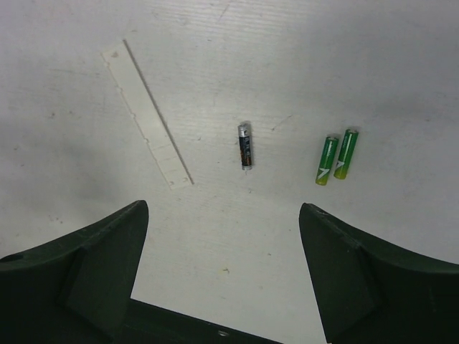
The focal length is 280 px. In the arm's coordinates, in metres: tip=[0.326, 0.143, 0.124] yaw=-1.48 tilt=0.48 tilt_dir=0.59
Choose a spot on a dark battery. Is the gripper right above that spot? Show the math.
Dark battery: at (244, 128)
Going straight down, the gripper lands at: (257, 135)
Error right in the picture ≈ -0.010 m
Error up in the picture ≈ 0.008 m
Picture right, in the arm's axes = (cos(yaw), sin(yaw)) = (cos(-1.48), sin(-1.48)) = (0.091, -0.996)
Picture up, in the arm's axes = (-sin(yaw), cos(yaw)) = (0.996, 0.091)
Move = error right × picture right + error up × picture up = -0.010 × (0.091, -0.996) + 0.008 × (0.996, 0.091) = (0.007, 0.011) m
Target = tip + move = (0.326, 0.143) + (0.007, 0.011) = (0.333, 0.154) m
Length of the move = √(0.007² + 0.011²) = 0.013 m
Lined up (within 0.02 m)? 0.013 < 0.02, so yes
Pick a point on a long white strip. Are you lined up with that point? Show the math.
Long white strip: at (120, 64)
Going straight down, the gripper lands at: (257, 135)
Error right in the picture ≈ -0.129 m
Error up in the picture ≈ 0.058 m
Picture right, in the arm's axes = (cos(yaw), sin(yaw)) = (cos(-1.48), sin(-1.48)) = (0.091, -0.996)
Picture up, in the arm's axes = (-sin(yaw), cos(yaw)) = (0.996, 0.091)
Move = error right × picture right + error up × picture up = -0.129 × (0.091, -0.996) + 0.058 × (0.996, 0.091) = (0.046, 0.134) m
Target = tip + move = (0.326, 0.143) + (0.046, 0.134) = (0.372, 0.277) m
Length of the move = √(0.046² + 0.134²) = 0.142 m
Lined up (within 0.02 m)? 0.142 ≥ 0.02, so no
